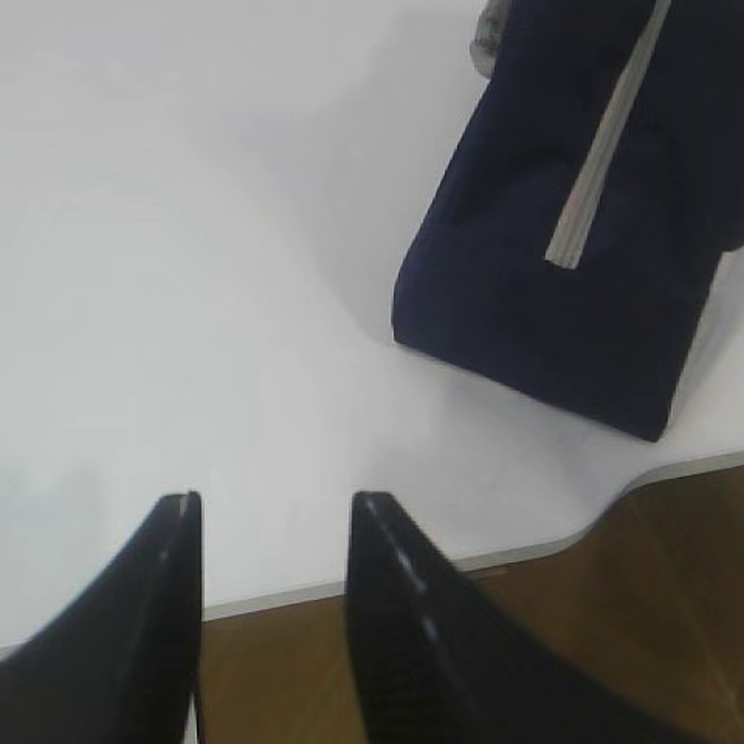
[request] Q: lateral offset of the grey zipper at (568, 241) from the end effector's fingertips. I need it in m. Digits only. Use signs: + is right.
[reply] +0.119
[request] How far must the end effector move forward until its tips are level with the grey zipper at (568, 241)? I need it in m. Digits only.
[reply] 0.199
